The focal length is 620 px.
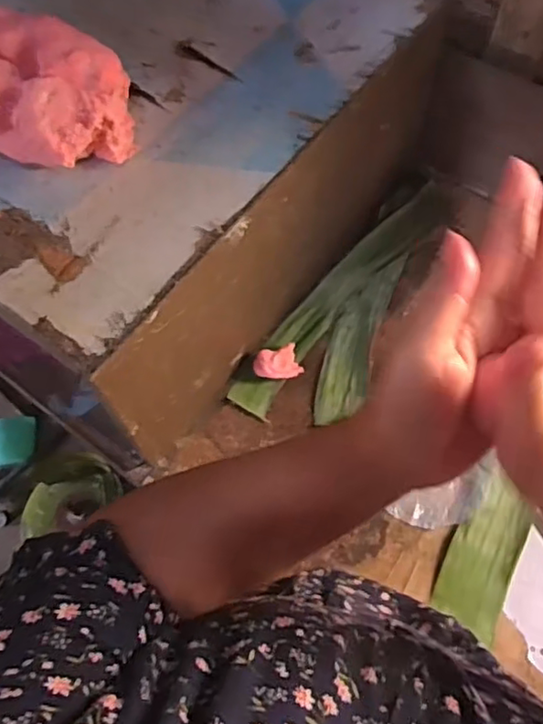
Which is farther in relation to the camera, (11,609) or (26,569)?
(26,569)

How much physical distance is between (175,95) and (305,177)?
5.54 inches

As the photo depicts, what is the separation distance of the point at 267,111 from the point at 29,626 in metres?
0.45

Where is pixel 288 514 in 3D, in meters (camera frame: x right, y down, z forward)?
(0.009, 0.075, 0.316)

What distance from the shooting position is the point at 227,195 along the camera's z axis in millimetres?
508

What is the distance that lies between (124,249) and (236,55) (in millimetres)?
236

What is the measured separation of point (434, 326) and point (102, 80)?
348 mm

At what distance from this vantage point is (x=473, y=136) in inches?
29.52

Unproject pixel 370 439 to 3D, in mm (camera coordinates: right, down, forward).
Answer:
(47, 36, 293)

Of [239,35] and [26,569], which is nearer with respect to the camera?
[26,569]

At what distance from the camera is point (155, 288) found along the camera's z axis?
47.2 cm

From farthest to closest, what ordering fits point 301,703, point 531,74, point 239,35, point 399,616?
1. point 531,74
2. point 239,35
3. point 399,616
4. point 301,703

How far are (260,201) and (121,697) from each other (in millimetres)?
369

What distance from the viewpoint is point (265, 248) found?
56.3 centimetres

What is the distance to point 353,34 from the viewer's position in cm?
58.4

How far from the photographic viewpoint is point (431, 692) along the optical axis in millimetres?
309

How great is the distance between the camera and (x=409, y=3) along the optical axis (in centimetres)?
59.5

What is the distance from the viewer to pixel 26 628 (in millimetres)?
275

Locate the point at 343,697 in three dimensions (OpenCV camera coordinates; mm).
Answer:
(33, 153, 295)

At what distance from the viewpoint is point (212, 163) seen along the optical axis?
51.9 centimetres

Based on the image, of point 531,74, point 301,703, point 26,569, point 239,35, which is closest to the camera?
point 301,703

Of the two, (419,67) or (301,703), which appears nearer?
(301,703)

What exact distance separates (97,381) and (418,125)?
51.3 cm
